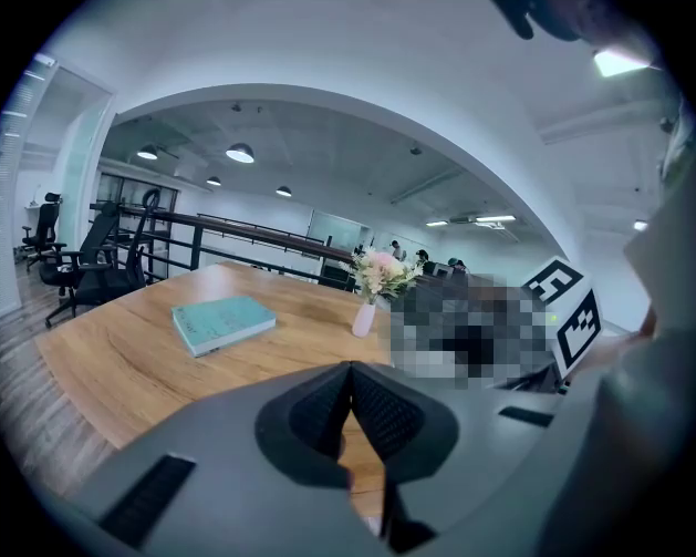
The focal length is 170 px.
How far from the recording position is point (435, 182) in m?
3.420

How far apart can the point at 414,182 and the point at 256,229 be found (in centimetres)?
429.3

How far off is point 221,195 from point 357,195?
4.802m

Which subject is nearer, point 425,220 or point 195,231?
point 195,231

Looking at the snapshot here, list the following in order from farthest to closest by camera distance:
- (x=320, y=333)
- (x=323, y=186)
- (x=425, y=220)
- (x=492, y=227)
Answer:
(x=425, y=220), (x=323, y=186), (x=492, y=227), (x=320, y=333)

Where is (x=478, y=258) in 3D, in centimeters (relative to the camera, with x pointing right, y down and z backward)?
(405.5, -61.8, -441.0)

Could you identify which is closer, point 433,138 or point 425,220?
point 433,138

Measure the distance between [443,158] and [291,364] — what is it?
159.21 inches

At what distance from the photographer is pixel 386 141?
8.881ft

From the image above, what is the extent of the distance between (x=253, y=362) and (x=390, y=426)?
0.348 meters

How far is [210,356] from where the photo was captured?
0.274m

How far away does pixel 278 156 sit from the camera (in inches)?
152.70

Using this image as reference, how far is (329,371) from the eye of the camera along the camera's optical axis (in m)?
0.093

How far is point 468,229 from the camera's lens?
15.786 feet

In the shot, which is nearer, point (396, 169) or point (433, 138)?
point (433, 138)

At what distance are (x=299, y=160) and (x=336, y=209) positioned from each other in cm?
192.3

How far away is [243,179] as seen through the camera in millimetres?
4555

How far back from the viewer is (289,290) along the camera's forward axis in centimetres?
78.7

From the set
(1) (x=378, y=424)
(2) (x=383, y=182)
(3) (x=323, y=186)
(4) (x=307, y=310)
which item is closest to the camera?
(1) (x=378, y=424)

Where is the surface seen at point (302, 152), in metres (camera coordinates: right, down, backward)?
(-1.166, -3.260, -3.627)

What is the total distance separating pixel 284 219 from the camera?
211.24 inches

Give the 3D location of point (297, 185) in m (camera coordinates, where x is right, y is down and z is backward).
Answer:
(-1.635, -2.998, -4.846)

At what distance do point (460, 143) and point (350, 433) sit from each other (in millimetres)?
1854
